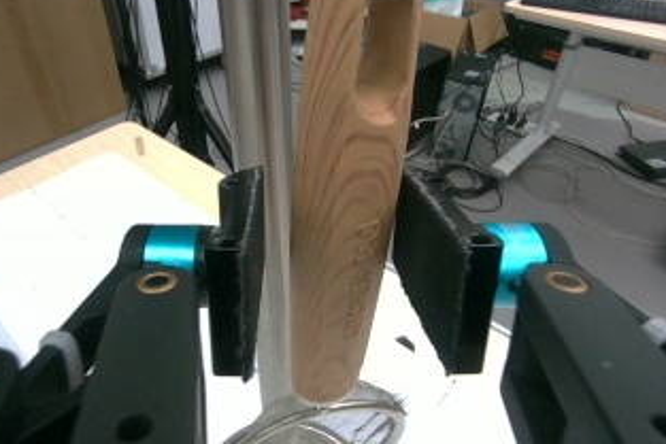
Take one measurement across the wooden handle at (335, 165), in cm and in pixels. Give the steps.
Real span ≈ 2.0 cm
Endpoints: (297, 162), (401, 172)
Apparent span = √((401 - 297)² + (172 - 162)²) = 104 px
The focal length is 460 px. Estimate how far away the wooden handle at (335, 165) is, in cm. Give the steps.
Depth = focal length × real span / apparent span = 460 × 2.0 / 104 = 8.8 cm
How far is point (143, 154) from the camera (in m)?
0.757
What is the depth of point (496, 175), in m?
1.635
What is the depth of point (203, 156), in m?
1.668
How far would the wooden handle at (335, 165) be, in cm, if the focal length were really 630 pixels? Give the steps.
Depth = focal length × real span / apparent span = 630 × 2.0 / 104 = 12.1 cm
